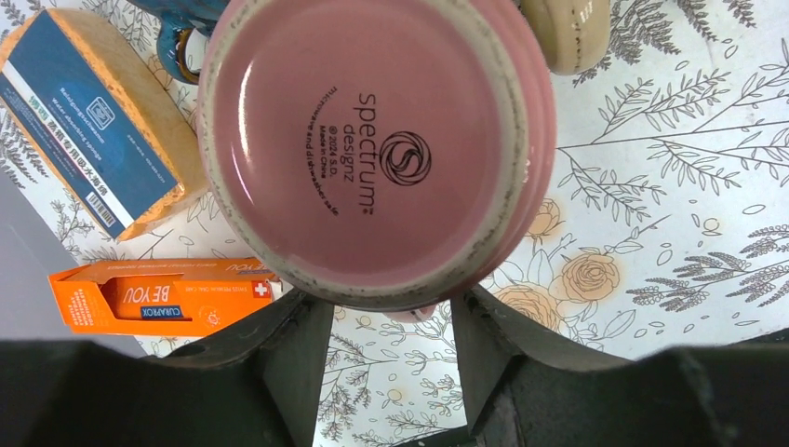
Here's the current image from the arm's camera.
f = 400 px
- Would a person facing the camera need to reach to their left to get the small blue mug at x=181, y=22?
= no
- If a gripper meant to grasp the rightmost of the small blue mug at x=181, y=22 or the pink mug at x=376, y=123 in the image slipped onto the other one, which did it end up grasping?
= the small blue mug
- Which side, left or right, should the arm veer to deliberately nudge the orange box at x=152, y=297?
= left
